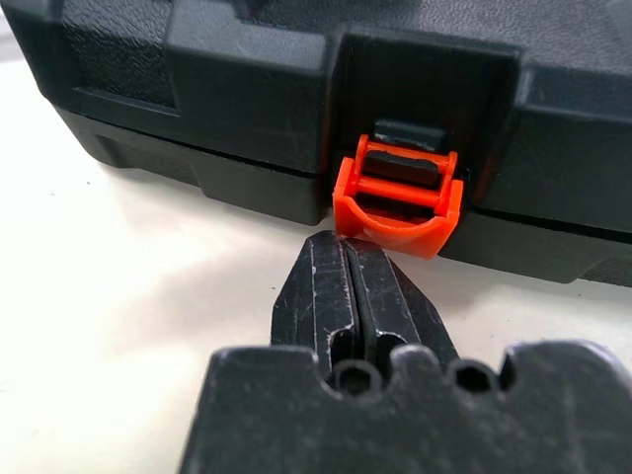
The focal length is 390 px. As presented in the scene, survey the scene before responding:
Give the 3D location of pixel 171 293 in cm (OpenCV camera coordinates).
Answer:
(-3.9, 1.7, 10.8)

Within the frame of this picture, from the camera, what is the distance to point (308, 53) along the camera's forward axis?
71 mm

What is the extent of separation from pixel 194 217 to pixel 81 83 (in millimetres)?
47

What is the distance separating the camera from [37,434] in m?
0.09

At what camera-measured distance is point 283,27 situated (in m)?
0.07

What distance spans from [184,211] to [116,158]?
3.0cm

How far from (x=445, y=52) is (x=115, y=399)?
104 millimetres

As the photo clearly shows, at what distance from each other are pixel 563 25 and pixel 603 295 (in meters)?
0.07

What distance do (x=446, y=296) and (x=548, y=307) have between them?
0.03 m

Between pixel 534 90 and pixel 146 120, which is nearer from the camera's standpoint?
pixel 534 90

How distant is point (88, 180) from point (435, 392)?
0.429ft

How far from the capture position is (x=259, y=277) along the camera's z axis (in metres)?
0.11

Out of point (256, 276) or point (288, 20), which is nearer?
point (288, 20)

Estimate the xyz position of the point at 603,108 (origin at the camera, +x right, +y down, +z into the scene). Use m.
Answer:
(0.048, -0.021, 0.064)

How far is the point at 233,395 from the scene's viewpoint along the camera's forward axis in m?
0.05

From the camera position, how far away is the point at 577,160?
0.228 ft

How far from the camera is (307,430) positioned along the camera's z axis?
0.04 metres

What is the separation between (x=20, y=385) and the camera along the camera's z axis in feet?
0.30

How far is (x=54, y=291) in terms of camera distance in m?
0.11

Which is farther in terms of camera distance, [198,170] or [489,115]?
[198,170]

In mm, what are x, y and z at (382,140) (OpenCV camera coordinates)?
(15, -20, 82)
